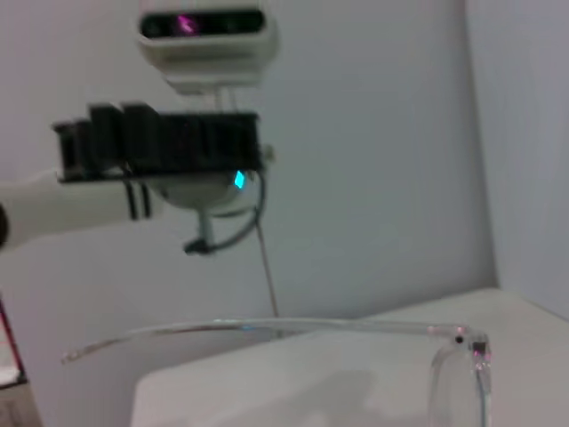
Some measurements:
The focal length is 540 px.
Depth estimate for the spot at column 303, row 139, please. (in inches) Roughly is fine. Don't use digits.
Thirty-three inches

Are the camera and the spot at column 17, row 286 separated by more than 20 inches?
Yep

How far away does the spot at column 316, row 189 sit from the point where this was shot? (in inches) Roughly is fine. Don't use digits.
Thirty-four inches

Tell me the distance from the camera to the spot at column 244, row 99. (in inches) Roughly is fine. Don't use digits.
Thirty-two inches

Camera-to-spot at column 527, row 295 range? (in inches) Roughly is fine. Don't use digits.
Thirty-two inches

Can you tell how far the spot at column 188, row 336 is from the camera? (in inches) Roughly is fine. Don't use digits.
Thirty-three inches

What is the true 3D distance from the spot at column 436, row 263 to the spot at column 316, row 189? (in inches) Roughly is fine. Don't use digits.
Ten inches

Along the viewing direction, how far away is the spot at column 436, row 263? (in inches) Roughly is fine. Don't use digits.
Thirty-six inches

